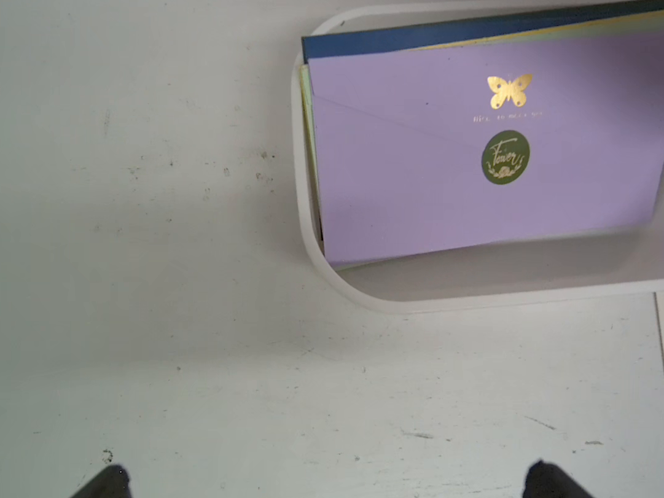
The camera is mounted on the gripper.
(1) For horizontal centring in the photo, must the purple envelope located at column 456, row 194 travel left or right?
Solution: left
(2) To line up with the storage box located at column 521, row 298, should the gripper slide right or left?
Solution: right
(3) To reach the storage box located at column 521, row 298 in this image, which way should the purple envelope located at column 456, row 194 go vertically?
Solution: down
